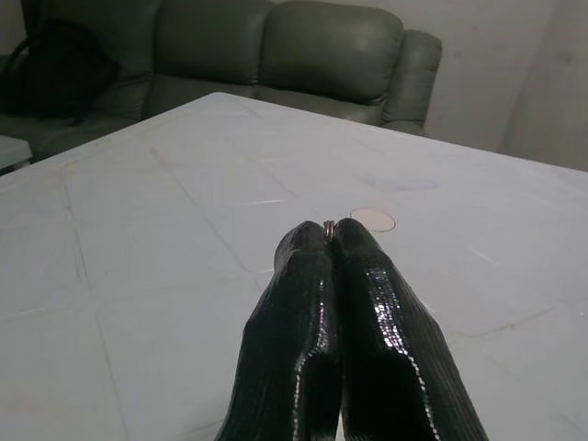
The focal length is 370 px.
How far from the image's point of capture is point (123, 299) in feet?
0.833

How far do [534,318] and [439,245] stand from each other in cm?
10.3

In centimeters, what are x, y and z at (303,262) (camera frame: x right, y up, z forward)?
(0.2, -0.9, 7.3)

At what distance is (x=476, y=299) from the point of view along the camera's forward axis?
0.292 meters

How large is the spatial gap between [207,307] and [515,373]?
203mm

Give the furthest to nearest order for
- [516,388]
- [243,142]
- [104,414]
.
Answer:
[243,142], [516,388], [104,414]

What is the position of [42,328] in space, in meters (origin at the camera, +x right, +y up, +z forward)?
(-0.151, -0.068, 0.227)

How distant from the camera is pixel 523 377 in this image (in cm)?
23.0

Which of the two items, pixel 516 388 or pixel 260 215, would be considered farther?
pixel 260 215

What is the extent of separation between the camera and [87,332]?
0.228m

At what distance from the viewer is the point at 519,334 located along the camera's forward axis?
0.862 feet

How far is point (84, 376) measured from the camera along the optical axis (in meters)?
0.202

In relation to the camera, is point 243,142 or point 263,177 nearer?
point 263,177

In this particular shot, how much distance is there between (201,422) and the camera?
18.5 centimetres

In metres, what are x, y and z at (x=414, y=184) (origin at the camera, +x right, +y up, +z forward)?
(0.162, 0.042, 0.491)

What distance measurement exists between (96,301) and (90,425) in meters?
0.090

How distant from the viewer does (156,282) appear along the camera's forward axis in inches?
10.74

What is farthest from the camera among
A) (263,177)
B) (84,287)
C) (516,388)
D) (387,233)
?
(263,177)

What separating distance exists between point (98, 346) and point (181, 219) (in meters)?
0.152

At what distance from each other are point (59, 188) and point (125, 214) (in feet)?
0.290

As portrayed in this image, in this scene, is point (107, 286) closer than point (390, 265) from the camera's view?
No

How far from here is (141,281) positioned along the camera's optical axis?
272 millimetres

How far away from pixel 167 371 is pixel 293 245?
6.38 inches
